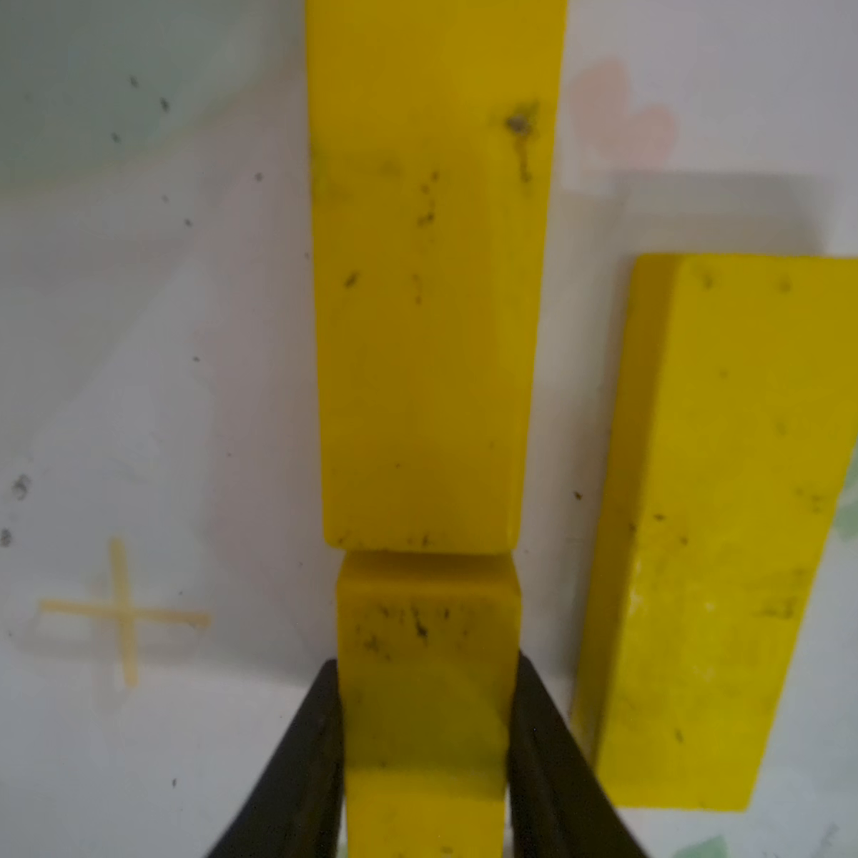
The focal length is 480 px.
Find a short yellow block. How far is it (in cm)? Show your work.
Pixel: (428, 612)
Endpoints: (342, 705), (510, 705)
Size in pixels = 510 - 342 = 168 px
Physical size: about 2.8 cm
Depth = focal length * physical size / size in pixels = 480 * 2.8 / 168 = 8.0 cm
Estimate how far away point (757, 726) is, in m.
0.082
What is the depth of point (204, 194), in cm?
7.3
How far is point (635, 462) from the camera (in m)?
0.072
